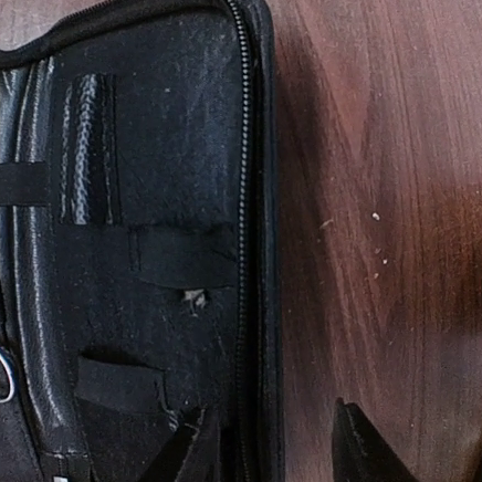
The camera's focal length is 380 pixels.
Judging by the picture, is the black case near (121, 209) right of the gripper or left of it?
left
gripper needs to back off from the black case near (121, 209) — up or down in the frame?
down
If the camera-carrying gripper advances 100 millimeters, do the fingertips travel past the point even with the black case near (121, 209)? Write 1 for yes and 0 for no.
1
